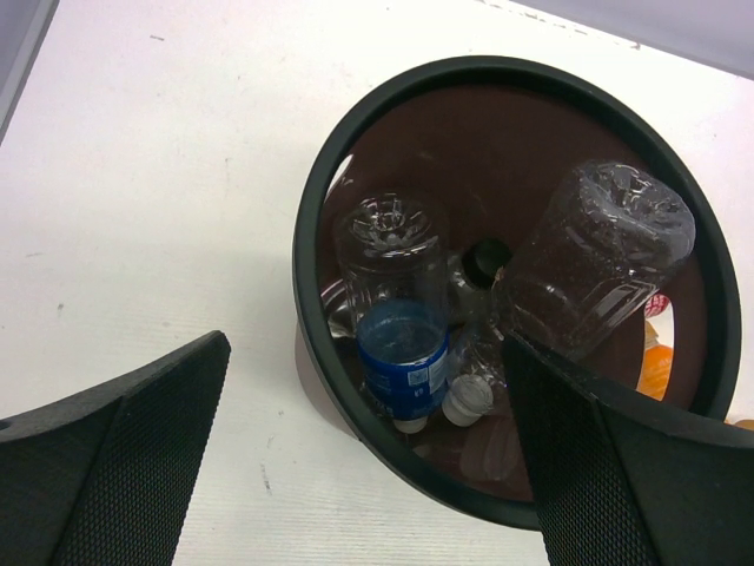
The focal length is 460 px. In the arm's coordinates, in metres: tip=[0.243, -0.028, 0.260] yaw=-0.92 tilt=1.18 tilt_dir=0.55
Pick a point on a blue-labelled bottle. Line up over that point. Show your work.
Blue-labelled bottle: at (391, 241)
Going straight down, the gripper lands at: (355, 365)
Offset right in the picture ≈ 0.034 m
Offset up in the picture ≈ 0.083 m
Picture right, in the arm's axes = (cos(yaw), sin(yaw)) = (cos(-0.92), sin(-0.92)) = (0.606, -0.796)
Picture up, in the arm's axes = (-sin(yaw), cos(yaw)) = (0.796, 0.606)
Move = offset right × picture right + offset up × picture up = 0.034 × (0.606, -0.796) + 0.083 × (0.796, 0.606) = (0.087, 0.023) m
Target = tip + move = (0.243, -0.028) + (0.087, 0.023) = (0.330, -0.005) m
Distance to move = √(0.087² + 0.023²) = 0.090 m
Lined up before moving (within 0.02 m)? 0.090 ≥ 0.02, so no
